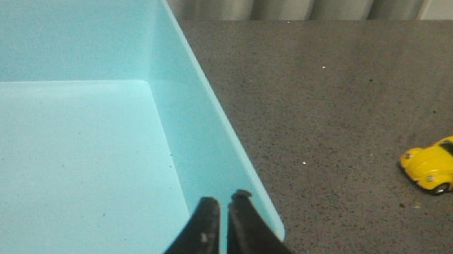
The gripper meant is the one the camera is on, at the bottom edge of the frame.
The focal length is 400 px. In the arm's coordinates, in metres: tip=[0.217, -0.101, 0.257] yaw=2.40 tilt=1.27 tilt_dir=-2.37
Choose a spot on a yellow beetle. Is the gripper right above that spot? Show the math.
Yellow beetle: at (442, 166)
Where the gripper would land: below the picture
Gap right in the picture ≈ 0.230 m
Gap up in the picture ≈ 0.199 m
Picture right, in the arm's axes = (cos(yaw), sin(yaw)) = (cos(2.40), sin(2.40)) = (-0.737, 0.675)
Picture up, in the arm's axes = (-sin(yaw), cos(yaw)) = (-0.675, -0.737)
Move = gap right * picture right + gap up * picture up = 0.230 * (-0.737, 0.675) + 0.199 * (-0.675, -0.737) = (-0.304, 0.009) m
New position = tip + move = (0.217, -0.101) + (-0.304, 0.009) = (-0.087, -0.092) m
Distance to move = sqrt((-0.304)^2 + 0.009^2) = 0.304 m
Lined up (within 0.02 m)? 0.304 >= 0.02, so no
